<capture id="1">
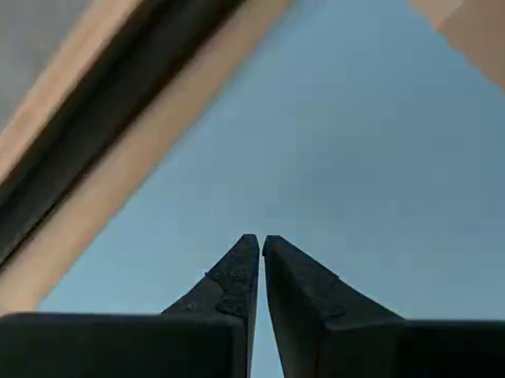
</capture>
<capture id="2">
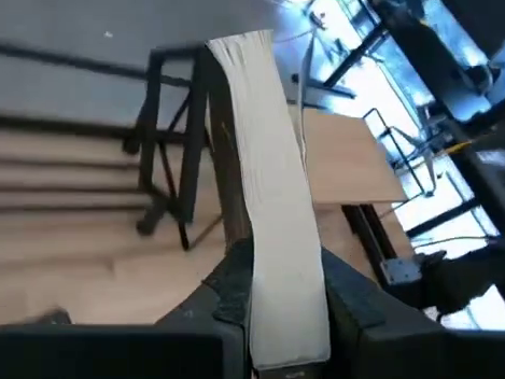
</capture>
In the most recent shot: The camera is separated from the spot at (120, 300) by 439mm.
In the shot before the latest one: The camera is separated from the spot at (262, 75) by 129mm.
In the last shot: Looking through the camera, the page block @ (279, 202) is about 90mm away.
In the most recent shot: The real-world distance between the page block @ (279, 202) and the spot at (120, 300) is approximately 416mm.
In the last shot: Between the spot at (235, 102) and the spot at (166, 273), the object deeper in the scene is the spot at (166, 273).
